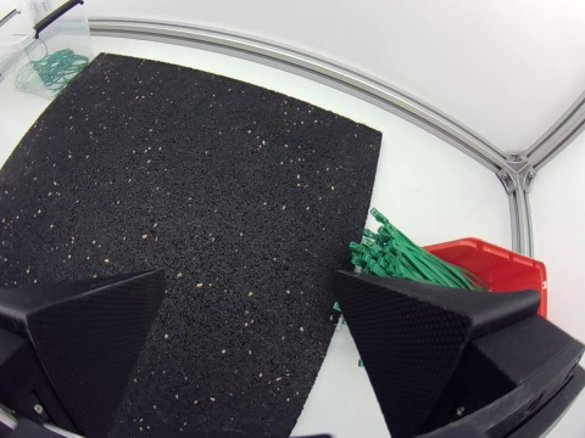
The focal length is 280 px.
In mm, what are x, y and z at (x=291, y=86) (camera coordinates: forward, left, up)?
(463, -4, 239)

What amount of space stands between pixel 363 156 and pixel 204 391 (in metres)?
0.387

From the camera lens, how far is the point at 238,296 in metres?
0.302

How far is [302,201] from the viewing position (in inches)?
14.28

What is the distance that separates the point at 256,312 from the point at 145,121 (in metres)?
0.324

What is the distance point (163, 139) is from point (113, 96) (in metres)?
0.154

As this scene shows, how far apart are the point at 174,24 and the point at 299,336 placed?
2.031ft

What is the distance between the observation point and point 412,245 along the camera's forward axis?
28.5 cm

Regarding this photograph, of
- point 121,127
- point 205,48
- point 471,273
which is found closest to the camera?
point 471,273

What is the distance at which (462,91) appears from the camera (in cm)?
42.6

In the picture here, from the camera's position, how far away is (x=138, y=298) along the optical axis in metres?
0.074

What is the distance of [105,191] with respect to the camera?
31.1 cm

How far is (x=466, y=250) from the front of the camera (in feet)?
0.901

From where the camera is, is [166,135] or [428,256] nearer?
[428,256]

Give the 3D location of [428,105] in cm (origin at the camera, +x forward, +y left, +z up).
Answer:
(47.2, -27.8, 21.9)

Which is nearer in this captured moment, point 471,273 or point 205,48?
point 471,273

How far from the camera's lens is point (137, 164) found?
0.335 meters

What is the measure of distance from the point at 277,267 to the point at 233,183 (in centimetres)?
12.3

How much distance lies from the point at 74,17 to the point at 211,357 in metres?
0.615

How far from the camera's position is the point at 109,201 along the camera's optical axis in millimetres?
308

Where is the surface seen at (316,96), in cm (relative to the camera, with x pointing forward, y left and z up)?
(46.4, -4.8, 21.8)

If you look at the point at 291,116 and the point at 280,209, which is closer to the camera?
the point at 280,209

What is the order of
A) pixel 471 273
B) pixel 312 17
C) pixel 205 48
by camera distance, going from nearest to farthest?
pixel 471 273 → pixel 312 17 → pixel 205 48
